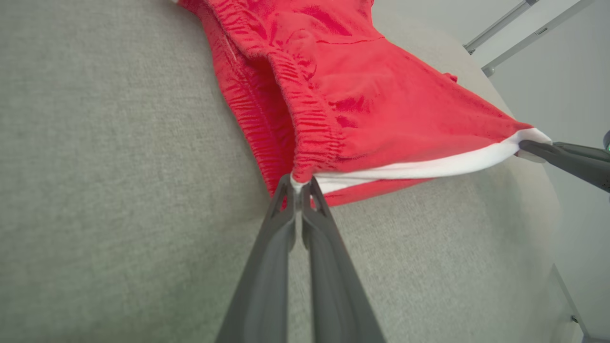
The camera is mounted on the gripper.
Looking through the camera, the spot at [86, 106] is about 0.11 meters away.
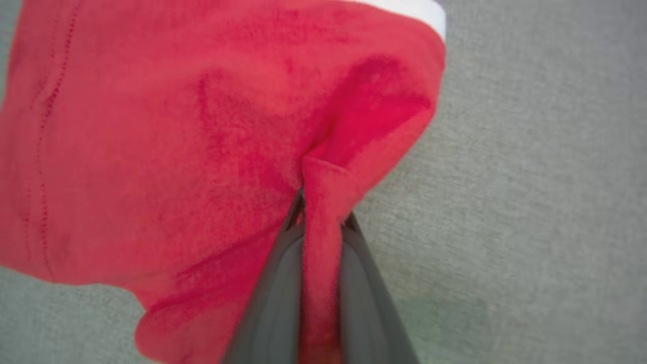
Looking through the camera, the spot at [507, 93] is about 0.13 meters away.
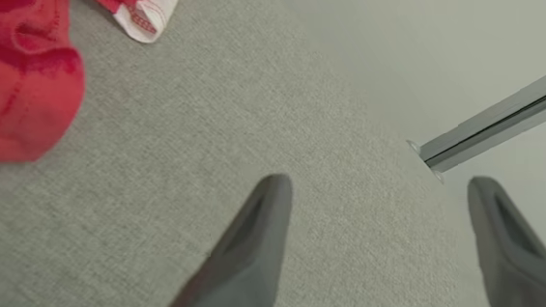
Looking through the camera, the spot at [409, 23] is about 0.65 meters away.
